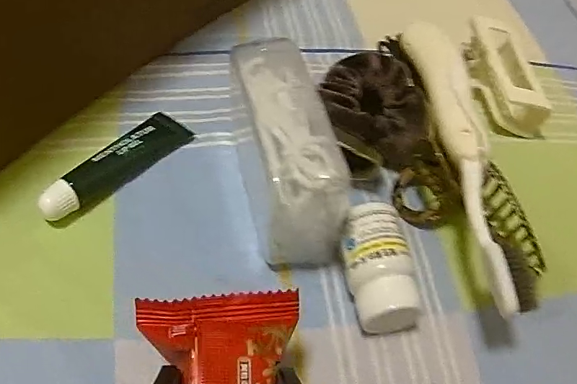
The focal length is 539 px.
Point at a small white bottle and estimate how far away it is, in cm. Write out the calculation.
Pixel: (380, 266)
Endpoints: (342, 271), (410, 255)
Apparent span = √((410 - 342)² + (271 - 255)²) = 70 px
True span ≈ 2.7 cm
Depth = focal length · true span / apparent span = 539 · 2.7 / 70 = 20.8 cm
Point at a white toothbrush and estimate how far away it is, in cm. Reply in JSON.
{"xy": [456, 143], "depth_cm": 21.6}
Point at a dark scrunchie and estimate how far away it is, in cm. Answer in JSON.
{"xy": [373, 104], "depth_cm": 24.1}
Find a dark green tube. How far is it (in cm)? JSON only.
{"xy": [118, 168], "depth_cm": 23.7}
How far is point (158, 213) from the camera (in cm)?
23.5
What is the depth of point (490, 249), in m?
0.186
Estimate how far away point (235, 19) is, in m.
0.312
